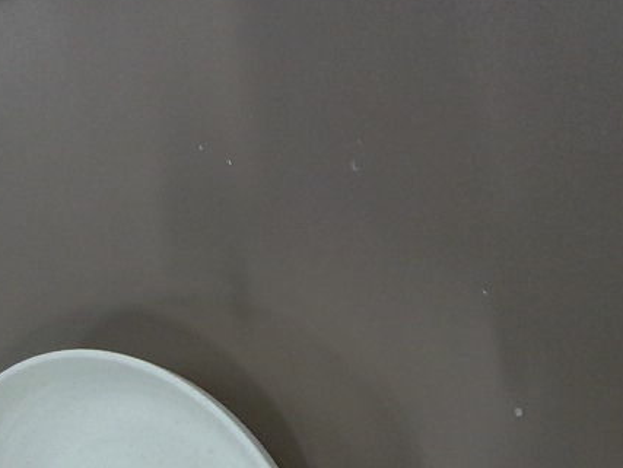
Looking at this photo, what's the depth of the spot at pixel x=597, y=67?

21.3 cm

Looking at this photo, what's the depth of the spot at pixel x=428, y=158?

23.6 cm

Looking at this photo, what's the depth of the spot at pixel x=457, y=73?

23.0 cm

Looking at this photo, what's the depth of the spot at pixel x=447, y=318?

23.7 cm

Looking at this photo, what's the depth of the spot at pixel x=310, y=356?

25.8 cm

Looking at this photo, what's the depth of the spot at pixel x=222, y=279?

27.2 cm

